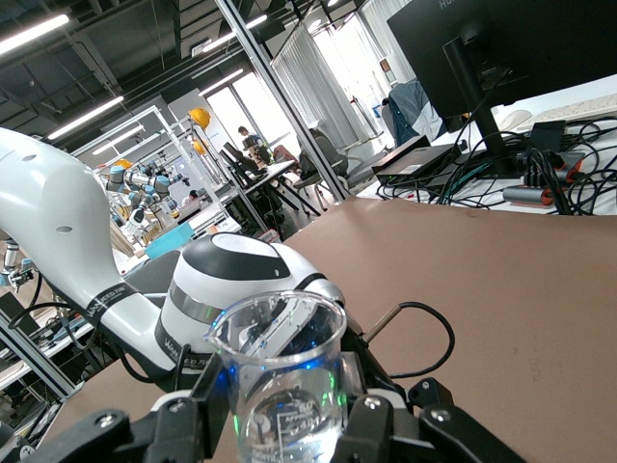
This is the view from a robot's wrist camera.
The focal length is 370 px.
Q: Compare the point at (271, 82) with the point at (332, 307): which one is closer to the camera?
A: the point at (332, 307)
Q: What's the z-distance of the point at (40, 261) from the camera? A rough figure will do.
A: 42 centimeters
Q: Quick one: depth of the point at (480, 400)? A rough figure will do.
A: 41 centimeters
Q: For this image, determine the depth of the point at (215, 436). A rough figure will do.
A: 13 centimeters
Q: From this vantage point, how far off is the point at (423, 160)? A rough figure will do.
A: 115 centimeters
Q: What's the depth of the point at (419, 425) in this frame? A rough figure will do.
A: 11 centimeters
